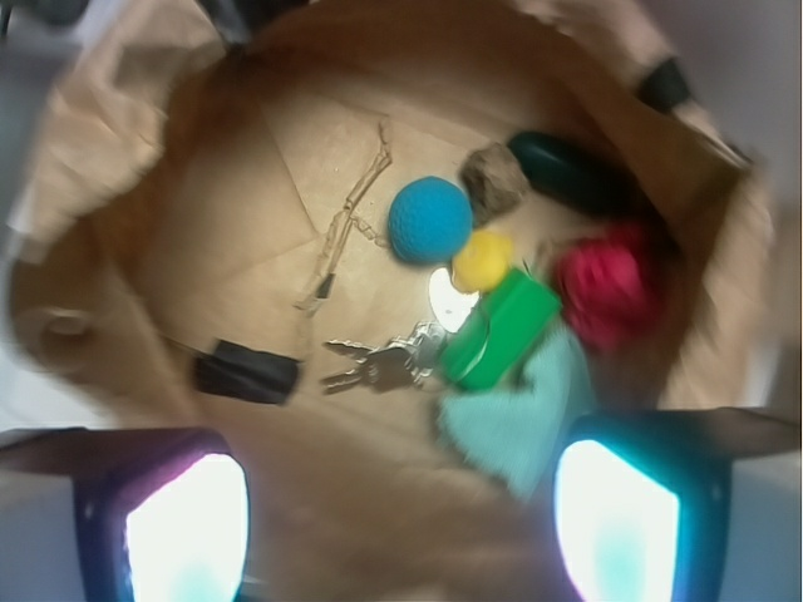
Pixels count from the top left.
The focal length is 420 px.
[request] If the blue cloth at x=522, y=415 marks the destination, how far should the green block at x=499, y=329 travel left/right, up/down and forward/back as the camera sees it?
[reply] right by 0.3 inches, down by 1.6 inches and back by 0.3 inches
[request] Given that the blue ball won't move, must the brown paper bin at x=151, y=250 go left or right to reach it?
[reply] right
[request] width of the blue ball more than 3 inches? (Y/N)
[reply] N
[request] From the camera's view, to reach the rock, which way must the brown paper bin at x=151, y=250 travel horizontally?
[reply] right
[request] To place the blue cloth at x=522, y=415 at the brown paper bin at x=151, y=250, would a person move it down or up in the picture?
[reply] up
[request] Up or down in the image: which way must the blue ball move to reach the green block at x=499, y=329?
[reply] down
